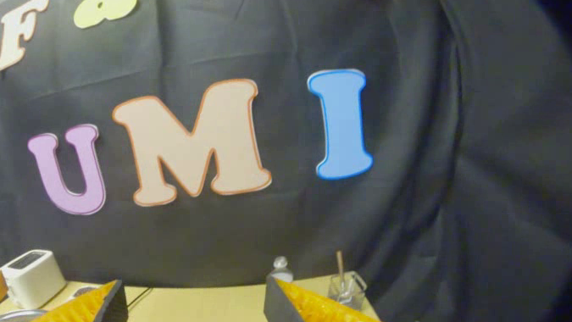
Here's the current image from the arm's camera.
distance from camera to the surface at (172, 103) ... 61.9 cm
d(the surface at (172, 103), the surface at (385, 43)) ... 63.6 cm
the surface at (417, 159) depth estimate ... 77.1 cm
